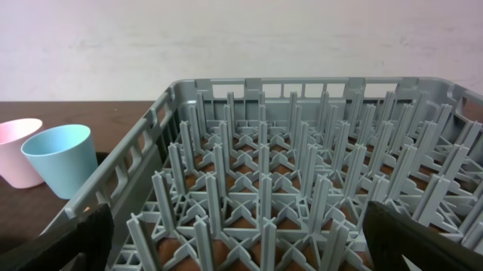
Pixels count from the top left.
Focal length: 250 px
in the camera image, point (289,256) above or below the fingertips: Below.
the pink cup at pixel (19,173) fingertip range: 0.381 m.
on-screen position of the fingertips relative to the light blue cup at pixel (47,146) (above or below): Below.
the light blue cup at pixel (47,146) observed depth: 0.329 m.
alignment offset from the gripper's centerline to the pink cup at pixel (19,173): Left 0.301 m and down 0.115 m.
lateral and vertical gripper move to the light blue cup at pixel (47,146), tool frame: Left 0.261 m and down 0.081 m.
